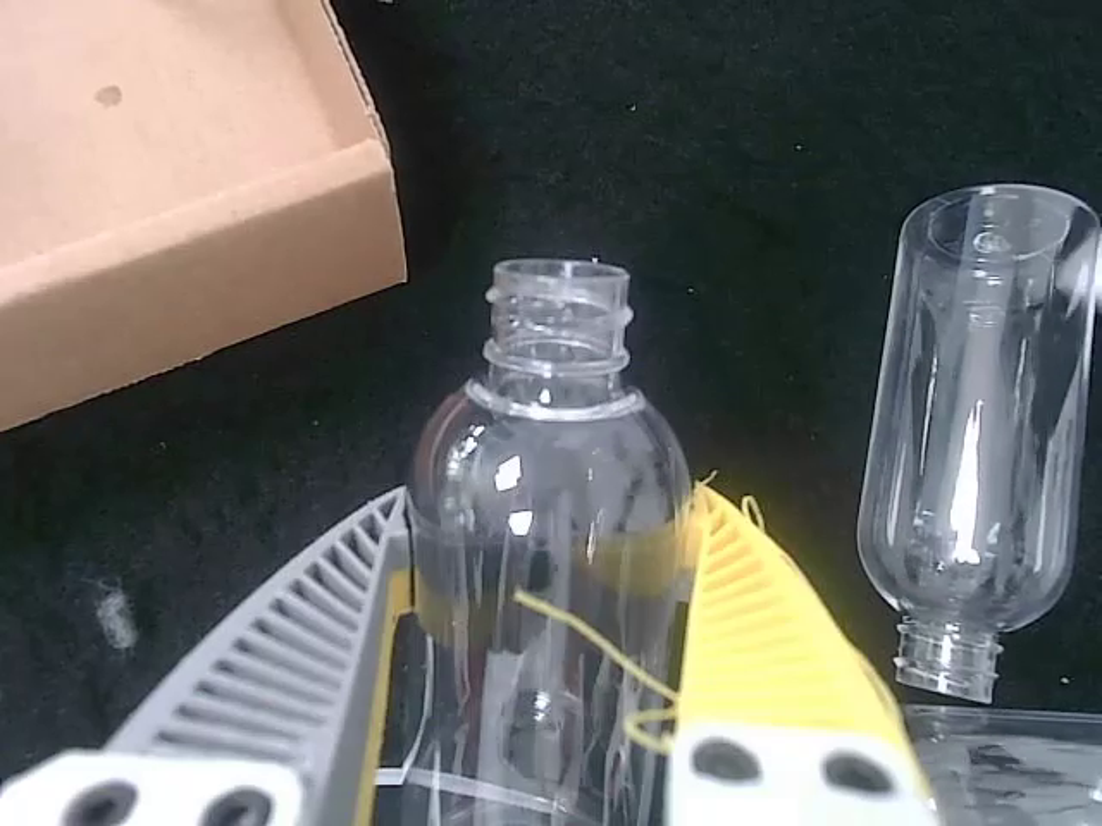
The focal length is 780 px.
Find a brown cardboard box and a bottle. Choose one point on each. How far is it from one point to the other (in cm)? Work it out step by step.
Brown cardboard box: at (197, 181), depth: about 26.1 cm
Bottle: at (548, 486), depth: about 10.9 cm
Gap in the image plane: about 14.7 cm
Depth gap = 26.1 - 10.9 = 15.2 cm
Straight-line distance = sqrt(gap in the image plane^2 + depth gap^2) = sqrt(14.7^2 + 15.2^2) = 21.1 cm
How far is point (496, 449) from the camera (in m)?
0.11
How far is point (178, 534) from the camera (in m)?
0.23
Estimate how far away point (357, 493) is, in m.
0.23
